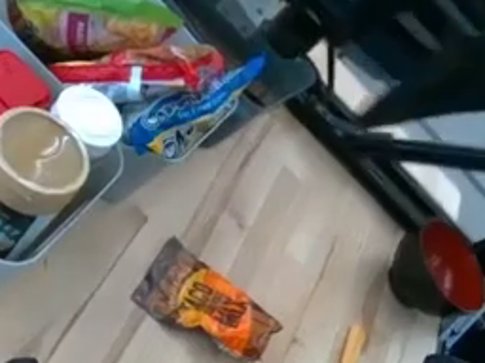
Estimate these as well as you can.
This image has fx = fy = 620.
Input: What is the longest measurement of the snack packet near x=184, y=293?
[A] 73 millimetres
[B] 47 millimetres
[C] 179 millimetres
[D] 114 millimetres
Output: [D]
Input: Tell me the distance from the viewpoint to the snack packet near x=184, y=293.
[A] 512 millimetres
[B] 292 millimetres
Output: [A]
